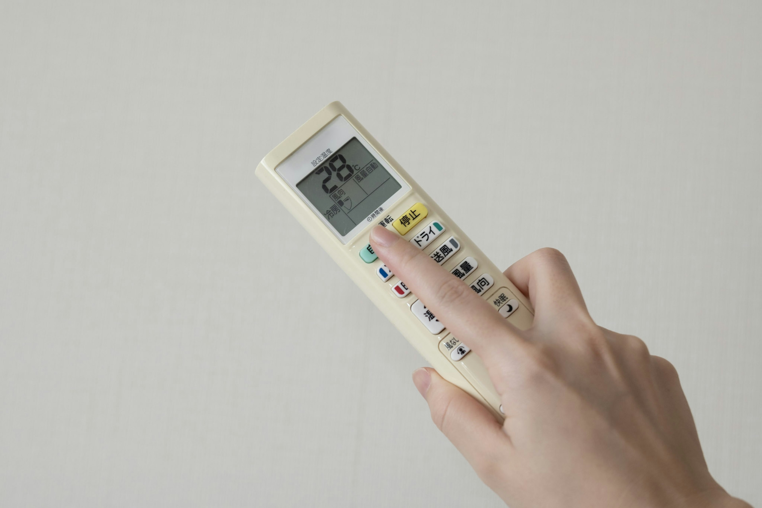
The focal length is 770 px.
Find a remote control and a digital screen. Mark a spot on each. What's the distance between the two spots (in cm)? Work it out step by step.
Remote control: pixel (395, 202), depth ~ 33.7 cm
Digital screen: pixel (348, 186), depth ~ 33.9 cm
Difference across the image ~ 2.2 cm
Depth difference = 33.9 - 33.7 = 0.2 cm
Straight-line distance = sqrt(difference across the image**2 + depth difference**2) = sqrt(2.2**2 + 0.2**2) = 2.2 cm
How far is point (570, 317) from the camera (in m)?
0.301
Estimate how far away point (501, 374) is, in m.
0.284
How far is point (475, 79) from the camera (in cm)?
45.5
